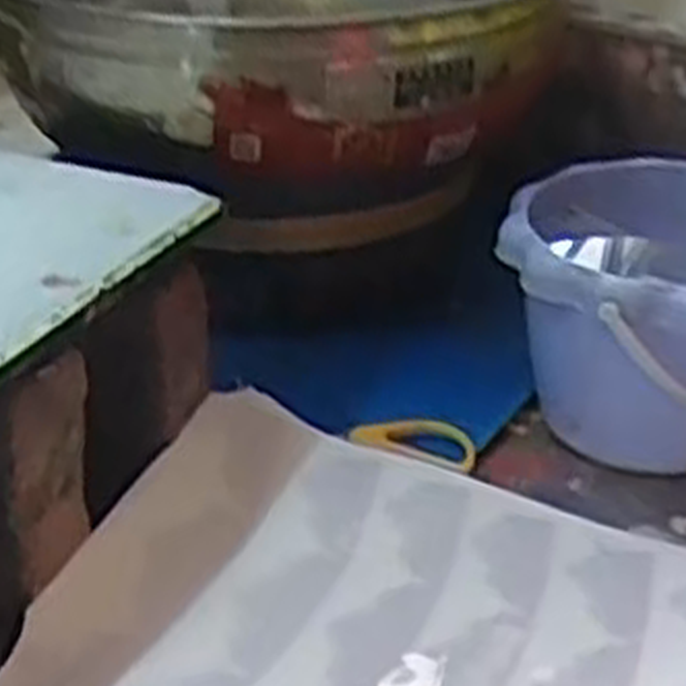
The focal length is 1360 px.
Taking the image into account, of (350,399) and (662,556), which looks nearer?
(662,556)

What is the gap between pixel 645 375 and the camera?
1.992 feet

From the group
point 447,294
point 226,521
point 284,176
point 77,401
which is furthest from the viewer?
point 447,294

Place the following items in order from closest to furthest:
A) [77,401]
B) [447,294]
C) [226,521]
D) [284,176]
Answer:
[77,401] < [226,521] < [284,176] < [447,294]

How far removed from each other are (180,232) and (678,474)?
0.276 metres

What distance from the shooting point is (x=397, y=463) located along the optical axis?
0.649 metres

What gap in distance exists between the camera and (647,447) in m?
0.654

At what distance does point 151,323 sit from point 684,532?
0.869 feet

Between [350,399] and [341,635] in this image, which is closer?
[341,635]

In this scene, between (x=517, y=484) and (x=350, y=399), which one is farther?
(x=350, y=399)

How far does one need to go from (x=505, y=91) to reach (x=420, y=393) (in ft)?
0.538

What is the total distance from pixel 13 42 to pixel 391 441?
268 millimetres

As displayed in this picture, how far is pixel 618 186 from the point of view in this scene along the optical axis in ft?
2.357

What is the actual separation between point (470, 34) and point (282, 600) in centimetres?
28.0

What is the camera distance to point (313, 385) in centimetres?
72.9

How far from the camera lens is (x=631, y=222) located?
28.58 inches

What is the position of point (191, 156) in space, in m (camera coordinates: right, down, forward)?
(-0.073, -0.089, 0.656)

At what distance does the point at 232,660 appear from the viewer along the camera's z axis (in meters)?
0.552

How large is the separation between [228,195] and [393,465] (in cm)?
15.8

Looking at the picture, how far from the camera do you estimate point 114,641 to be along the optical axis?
544 millimetres

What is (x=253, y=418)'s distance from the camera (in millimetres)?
647

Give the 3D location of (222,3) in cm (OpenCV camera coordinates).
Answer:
(-8.5, -23.8, 96.9)

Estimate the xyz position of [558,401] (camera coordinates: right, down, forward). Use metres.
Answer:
(0.106, 0.029, 0.664)
